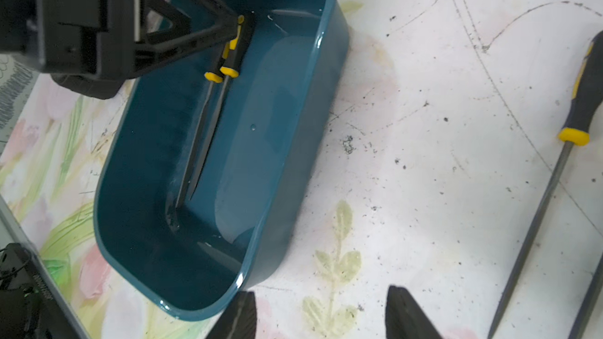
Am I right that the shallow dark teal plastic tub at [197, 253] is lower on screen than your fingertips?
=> No.
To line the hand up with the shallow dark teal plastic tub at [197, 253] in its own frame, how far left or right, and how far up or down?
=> Go 10.3 centimetres to the left and 11.5 centimetres down.
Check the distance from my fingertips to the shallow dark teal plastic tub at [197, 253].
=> It's 20.0 centimetres.
